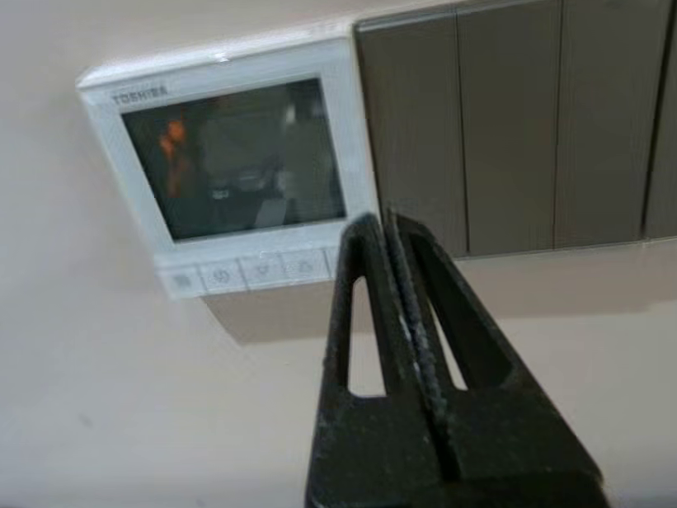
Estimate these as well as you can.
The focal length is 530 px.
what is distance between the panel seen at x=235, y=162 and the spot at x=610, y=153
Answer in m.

0.122 m

